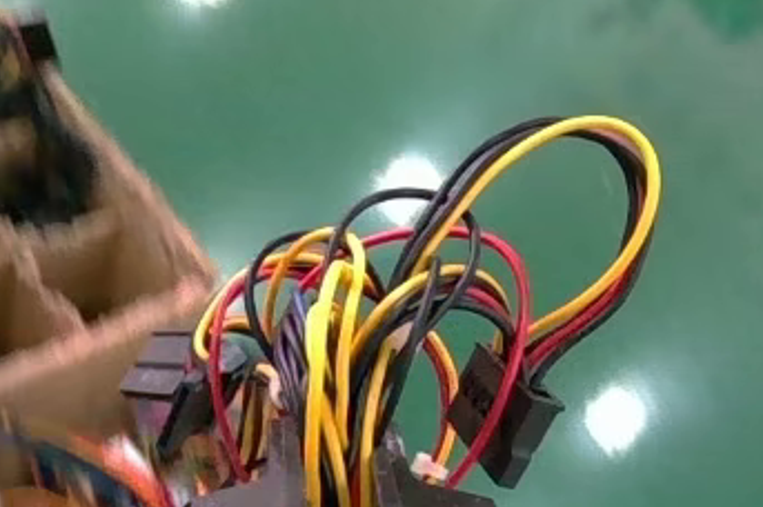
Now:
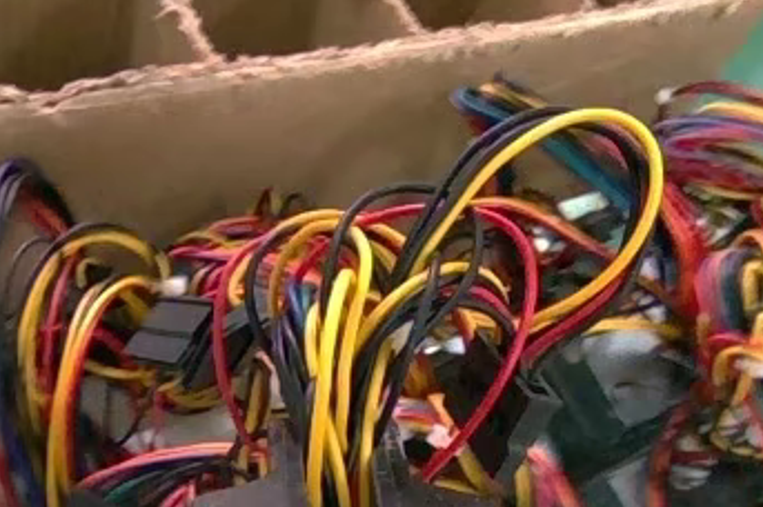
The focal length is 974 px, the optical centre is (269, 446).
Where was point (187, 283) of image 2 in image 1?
out of view
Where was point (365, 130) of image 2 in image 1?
out of view
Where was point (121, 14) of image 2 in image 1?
out of view
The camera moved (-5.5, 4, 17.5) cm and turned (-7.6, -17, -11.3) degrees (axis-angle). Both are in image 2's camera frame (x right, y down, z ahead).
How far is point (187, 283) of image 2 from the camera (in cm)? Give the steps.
Same point in image 1: out of view, so can't triangulate
Depth by eye ≈ 31.4 cm
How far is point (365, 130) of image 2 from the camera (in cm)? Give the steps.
Same point in image 1: out of view, so can't triangulate
Depth by eye ≈ 38.8 cm
